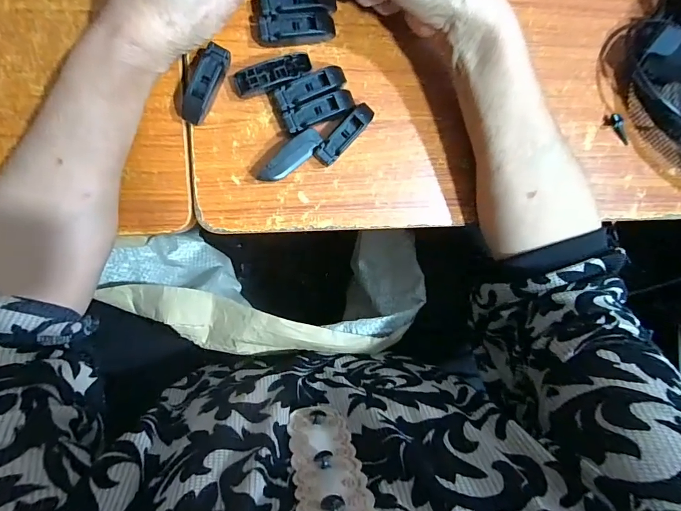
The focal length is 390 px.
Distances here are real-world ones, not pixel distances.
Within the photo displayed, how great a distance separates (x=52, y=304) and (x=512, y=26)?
1.115 ft

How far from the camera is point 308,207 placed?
1.007 ft

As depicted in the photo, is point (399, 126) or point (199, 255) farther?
point (199, 255)

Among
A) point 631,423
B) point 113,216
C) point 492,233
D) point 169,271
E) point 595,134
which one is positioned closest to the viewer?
point 631,423

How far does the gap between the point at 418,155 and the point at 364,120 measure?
0.056 meters

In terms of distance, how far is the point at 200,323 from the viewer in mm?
349

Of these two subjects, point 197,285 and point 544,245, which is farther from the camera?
point 197,285

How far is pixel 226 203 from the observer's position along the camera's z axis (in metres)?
0.295

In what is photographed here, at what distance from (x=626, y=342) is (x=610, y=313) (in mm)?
28

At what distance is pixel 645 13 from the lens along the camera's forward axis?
34.2 cm

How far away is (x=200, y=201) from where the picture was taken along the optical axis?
0.292 m

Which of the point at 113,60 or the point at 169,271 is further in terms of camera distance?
the point at 169,271

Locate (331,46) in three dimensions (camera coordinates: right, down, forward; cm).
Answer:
(-0.7, -16.0, 30.0)

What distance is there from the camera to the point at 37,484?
0.188 meters

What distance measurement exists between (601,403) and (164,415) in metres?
0.290

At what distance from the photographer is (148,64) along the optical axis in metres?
0.243

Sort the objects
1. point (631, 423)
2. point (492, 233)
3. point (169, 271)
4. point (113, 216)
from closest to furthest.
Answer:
1. point (631, 423)
2. point (113, 216)
3. point (492, 233)
4. point (169, 271)

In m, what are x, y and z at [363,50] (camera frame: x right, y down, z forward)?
(0.018, -0.159, 0.305)

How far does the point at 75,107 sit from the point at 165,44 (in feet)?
0.216

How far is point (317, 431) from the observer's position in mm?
257

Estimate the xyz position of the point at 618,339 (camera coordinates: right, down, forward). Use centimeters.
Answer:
(17.0, 5.2, 24.4)

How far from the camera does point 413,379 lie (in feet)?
0.991

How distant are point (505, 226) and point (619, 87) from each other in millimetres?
175
